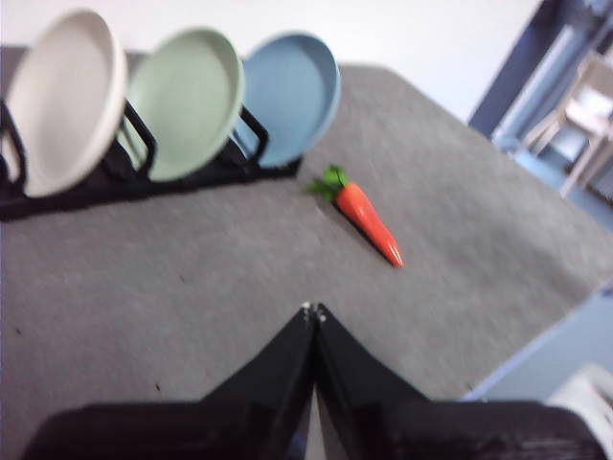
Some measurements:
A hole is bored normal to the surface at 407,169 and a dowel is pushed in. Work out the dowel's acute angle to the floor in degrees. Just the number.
90

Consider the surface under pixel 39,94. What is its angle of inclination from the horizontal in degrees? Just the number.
51

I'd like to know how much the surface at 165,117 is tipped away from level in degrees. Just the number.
45

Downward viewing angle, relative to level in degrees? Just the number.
39

